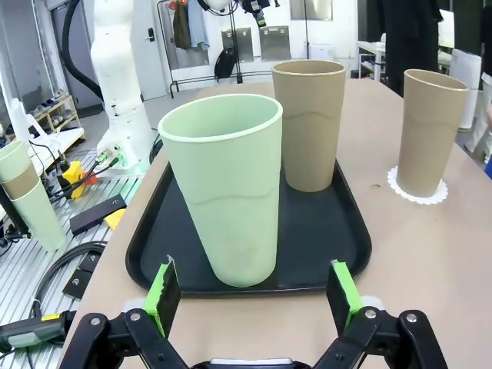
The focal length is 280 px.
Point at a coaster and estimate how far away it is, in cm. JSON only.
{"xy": [440, 196], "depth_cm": 32.7}
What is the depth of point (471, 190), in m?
0.328
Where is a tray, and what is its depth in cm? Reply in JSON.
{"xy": [321, 227], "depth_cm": 30.8}
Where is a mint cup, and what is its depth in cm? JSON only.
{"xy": [223, 140], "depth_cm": 15.3}
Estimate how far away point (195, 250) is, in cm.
30.1
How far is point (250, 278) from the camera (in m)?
0.249
